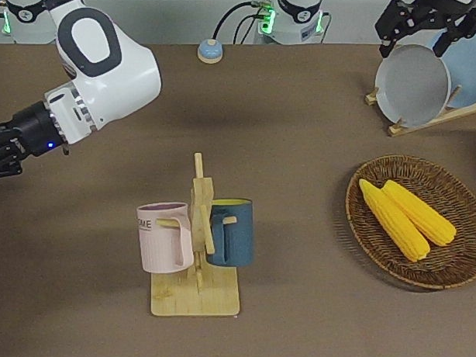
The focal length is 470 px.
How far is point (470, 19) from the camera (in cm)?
72.4
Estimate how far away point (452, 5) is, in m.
0.66
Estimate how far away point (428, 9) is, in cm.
69.5
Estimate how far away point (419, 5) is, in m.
0.70
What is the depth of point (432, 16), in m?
0.70
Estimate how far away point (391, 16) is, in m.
0.71
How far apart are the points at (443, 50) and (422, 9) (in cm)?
11.5
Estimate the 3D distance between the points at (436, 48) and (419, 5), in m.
0.13
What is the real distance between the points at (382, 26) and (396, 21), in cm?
3.2
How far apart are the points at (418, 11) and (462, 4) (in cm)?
5.7
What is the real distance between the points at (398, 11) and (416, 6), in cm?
3.3
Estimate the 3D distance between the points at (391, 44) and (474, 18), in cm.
12.0
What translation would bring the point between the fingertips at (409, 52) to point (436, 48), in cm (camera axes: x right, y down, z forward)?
4.3, -0.6, -0.1
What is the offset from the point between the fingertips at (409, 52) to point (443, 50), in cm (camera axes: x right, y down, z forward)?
4.6, -0.1, -1.7
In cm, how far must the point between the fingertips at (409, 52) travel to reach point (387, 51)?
5.3
